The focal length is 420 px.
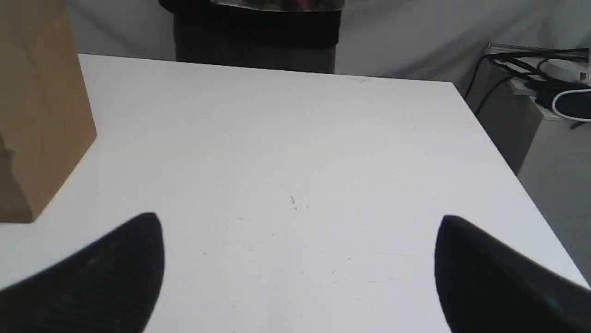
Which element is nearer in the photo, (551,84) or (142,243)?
(142,243)

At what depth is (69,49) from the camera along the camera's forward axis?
40.6 centimetres

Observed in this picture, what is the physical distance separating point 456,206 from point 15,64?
415mm

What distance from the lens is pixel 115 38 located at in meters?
1.318

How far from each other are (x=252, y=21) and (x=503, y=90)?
0.832 meters

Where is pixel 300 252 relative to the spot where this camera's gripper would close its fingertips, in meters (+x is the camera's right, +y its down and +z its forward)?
(0.000, 0.066, 0.242)

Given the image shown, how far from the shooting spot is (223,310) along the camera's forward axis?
30.8 cm

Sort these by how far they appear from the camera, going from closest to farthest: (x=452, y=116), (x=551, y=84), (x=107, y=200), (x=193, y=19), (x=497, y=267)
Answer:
(x=497, y=267) → (x=107, y=200) → (x=452, y=116) → (x=193, y=19) → (x=551, y=84)

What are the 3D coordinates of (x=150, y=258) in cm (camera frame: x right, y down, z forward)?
(-3.9, 3.0, 11.0)

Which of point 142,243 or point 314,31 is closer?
point 142,243

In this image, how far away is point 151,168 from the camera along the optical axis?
1.451 feet

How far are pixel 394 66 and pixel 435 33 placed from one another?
0.532 ft

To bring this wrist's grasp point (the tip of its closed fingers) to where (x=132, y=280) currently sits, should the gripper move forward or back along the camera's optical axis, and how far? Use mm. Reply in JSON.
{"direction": "back", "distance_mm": 21}

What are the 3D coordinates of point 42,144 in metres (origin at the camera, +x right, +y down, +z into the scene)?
(-0.223, 0.002, 0.367)

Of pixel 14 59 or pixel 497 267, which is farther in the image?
pixel 14 59

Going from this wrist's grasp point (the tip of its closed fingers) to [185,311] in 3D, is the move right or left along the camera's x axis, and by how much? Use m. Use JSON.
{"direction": "left", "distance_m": 0.082}

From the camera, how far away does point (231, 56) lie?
0.860 meters

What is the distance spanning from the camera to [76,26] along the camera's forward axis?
1298mm

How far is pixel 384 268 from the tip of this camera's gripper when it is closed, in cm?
25.8

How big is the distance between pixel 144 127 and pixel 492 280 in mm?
478

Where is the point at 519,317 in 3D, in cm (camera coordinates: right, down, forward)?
(4.1, 3.3, 8.0)

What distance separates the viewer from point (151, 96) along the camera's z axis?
576 millimetres

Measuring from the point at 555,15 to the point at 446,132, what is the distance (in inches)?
42.99

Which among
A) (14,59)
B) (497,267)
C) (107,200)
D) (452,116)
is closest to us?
(497,267)

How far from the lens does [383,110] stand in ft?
1.995

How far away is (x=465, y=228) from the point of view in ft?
0.350

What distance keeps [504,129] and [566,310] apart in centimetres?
127.2
